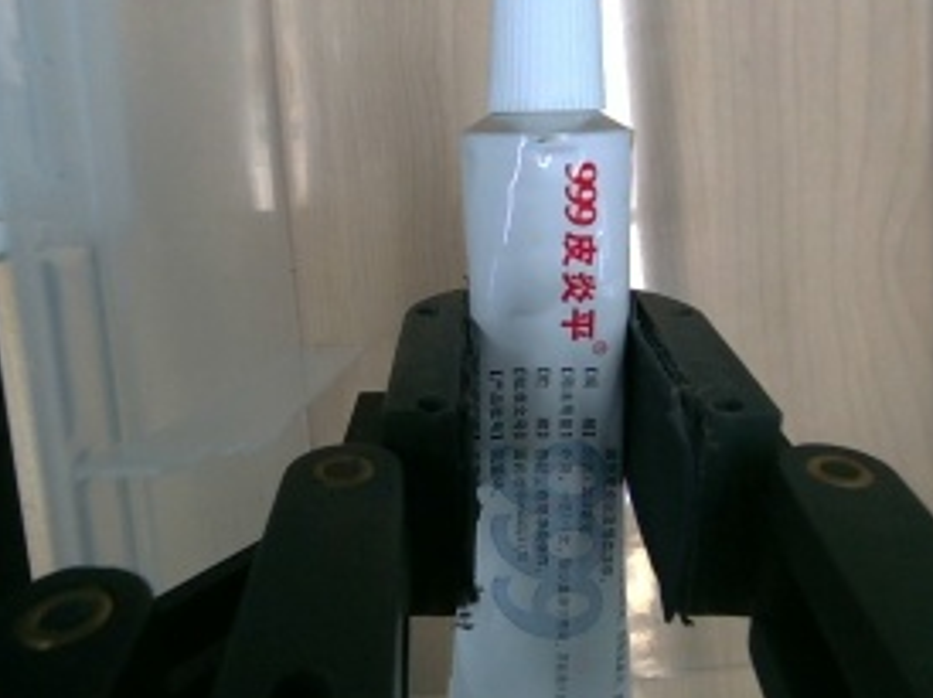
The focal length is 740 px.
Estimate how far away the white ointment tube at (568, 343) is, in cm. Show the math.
Actual size ≈ 1.9 cm
Opposite edges: (473, 343), (623, 344)
Size in pixels = √((623 − 473)² + (344 − 343)²) = 150 px
Depth = focal length × actual size ÷ size in pixels = 740 × 1.9 ÷ 150 = 9.4 cm
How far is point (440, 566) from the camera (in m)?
0.08
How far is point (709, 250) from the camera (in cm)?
18.6
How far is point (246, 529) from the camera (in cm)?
18.8
